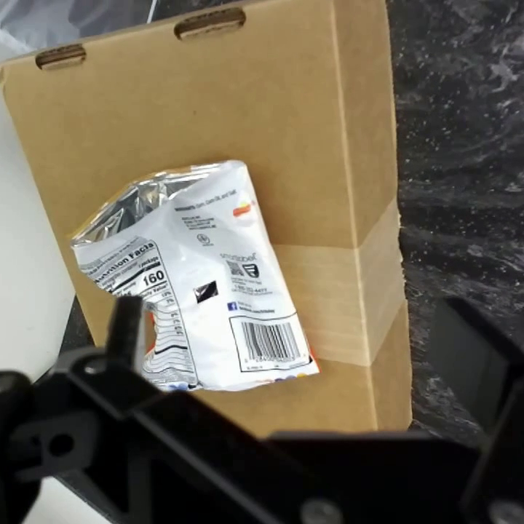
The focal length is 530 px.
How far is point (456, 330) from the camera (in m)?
0.15
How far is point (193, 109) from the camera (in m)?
0.28
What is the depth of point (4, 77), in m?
0.33
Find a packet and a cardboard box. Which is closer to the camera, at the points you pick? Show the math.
Packet: pixel (172, 246), depth ~ 29.6 cm
Cardboard box: pixel (252, 82), depth ~ 25.2 cm
Comparison: 25.2 < 29.6
Closer: cardboard box
